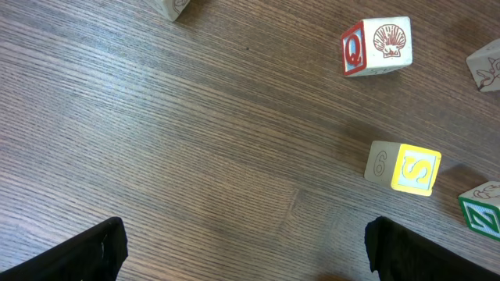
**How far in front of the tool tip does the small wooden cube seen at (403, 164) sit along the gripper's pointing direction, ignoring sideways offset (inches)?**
Around 2.5 inches.

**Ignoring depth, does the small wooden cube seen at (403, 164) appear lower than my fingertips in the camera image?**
No.

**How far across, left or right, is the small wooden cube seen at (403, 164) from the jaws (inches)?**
3.8 inches to the right.

